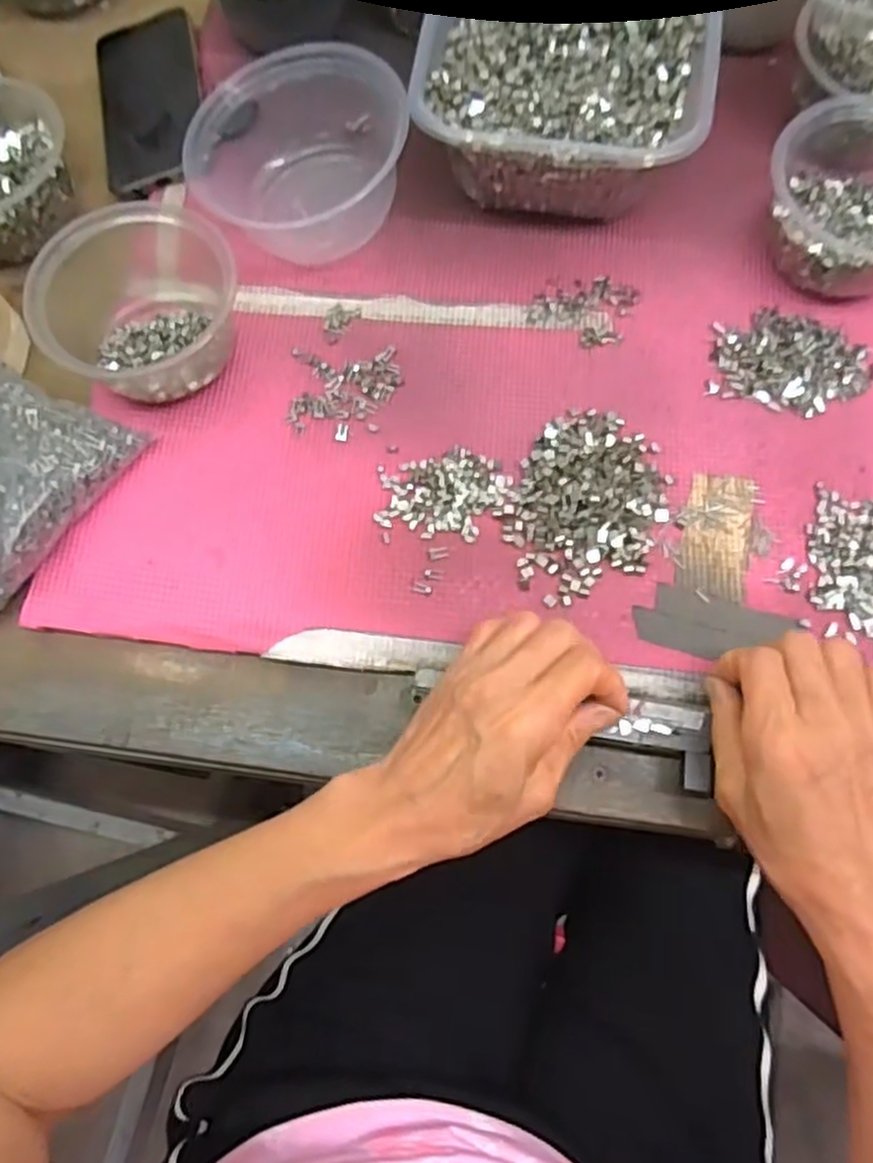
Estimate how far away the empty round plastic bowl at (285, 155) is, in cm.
47.1
